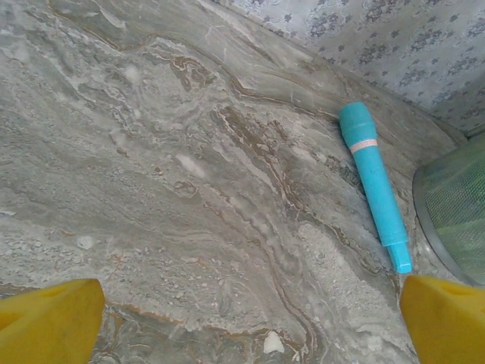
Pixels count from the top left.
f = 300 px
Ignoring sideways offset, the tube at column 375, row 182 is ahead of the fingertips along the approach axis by 292 millimeters.
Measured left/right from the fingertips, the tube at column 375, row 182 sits 169 millimeters to the right.
